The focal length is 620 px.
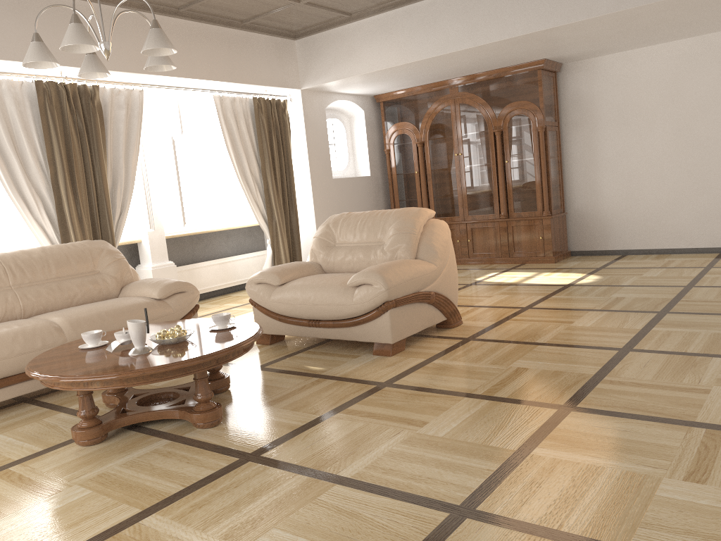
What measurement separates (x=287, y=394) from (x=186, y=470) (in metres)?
0.92

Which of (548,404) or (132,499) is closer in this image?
(132,499)

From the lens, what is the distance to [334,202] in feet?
25.5

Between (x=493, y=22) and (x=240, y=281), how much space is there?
404 cm

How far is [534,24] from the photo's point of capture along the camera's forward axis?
5.57 metres

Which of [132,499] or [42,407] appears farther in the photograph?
[42,407]

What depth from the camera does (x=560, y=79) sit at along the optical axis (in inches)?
294

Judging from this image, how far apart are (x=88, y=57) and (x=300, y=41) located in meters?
4.26

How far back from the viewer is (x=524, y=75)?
7.16 m

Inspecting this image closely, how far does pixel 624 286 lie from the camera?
545cm

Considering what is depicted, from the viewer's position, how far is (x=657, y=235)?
7097mm

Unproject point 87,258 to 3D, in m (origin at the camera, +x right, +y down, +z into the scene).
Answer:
(-2.02, -0.09, 4.62)

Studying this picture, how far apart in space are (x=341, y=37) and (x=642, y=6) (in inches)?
121

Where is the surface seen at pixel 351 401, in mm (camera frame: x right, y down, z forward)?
(-45, 669, 3197)

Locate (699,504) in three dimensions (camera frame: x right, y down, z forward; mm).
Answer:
(1042, 718, 1919)

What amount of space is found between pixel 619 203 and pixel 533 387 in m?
4.90

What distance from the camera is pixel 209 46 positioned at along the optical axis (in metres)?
6.23

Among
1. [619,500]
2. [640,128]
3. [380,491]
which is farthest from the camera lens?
[640,128]

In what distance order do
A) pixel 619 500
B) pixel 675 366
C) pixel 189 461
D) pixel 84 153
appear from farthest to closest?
pixel 84 153
pixel 675 366
pixel 189 461
pixel 619 500

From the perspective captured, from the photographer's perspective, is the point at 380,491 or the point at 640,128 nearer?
the point at 380,491

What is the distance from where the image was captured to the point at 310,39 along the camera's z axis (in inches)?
279

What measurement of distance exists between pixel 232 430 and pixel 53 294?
2096mm

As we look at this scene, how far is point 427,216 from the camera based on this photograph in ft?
15.0
